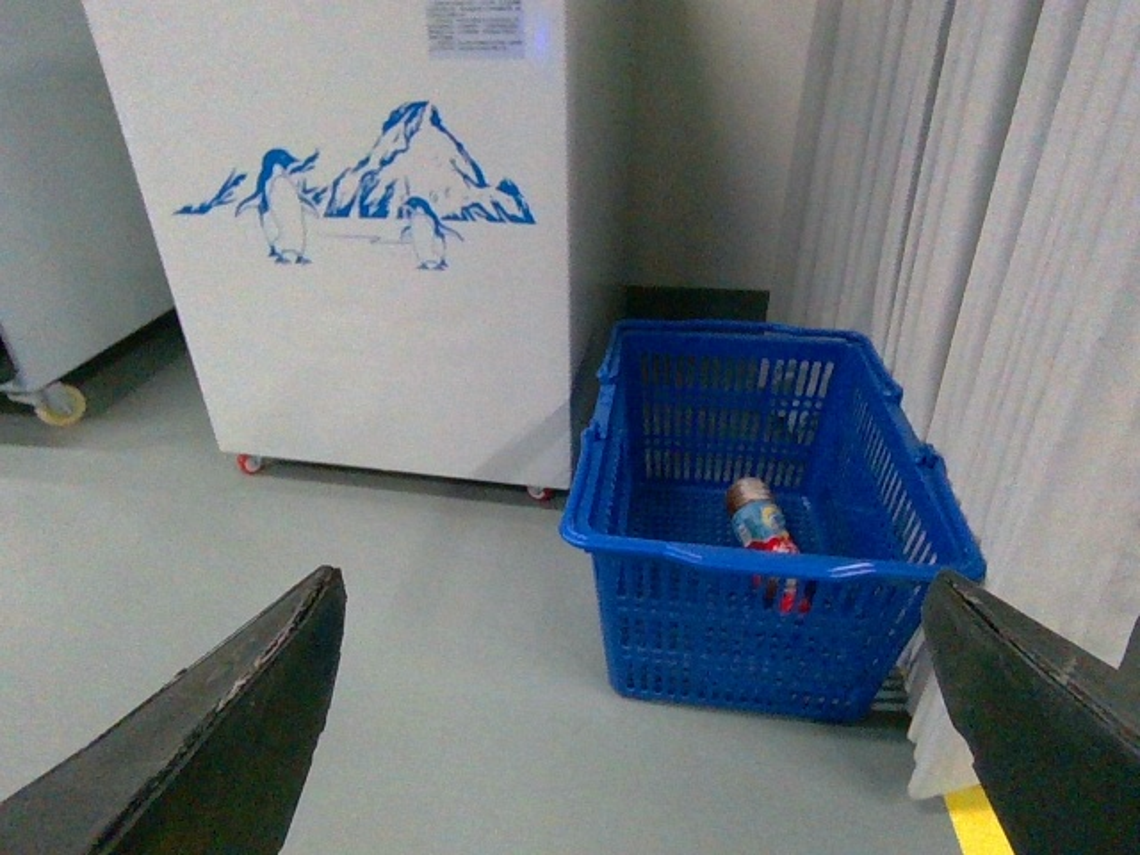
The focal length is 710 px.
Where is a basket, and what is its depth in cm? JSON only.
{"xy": [715, 627], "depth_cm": 63.6}
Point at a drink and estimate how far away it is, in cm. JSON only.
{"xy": [761, 522], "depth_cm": 83.7}
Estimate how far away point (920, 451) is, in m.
0.639
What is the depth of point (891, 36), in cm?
76.0
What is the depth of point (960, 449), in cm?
58.9
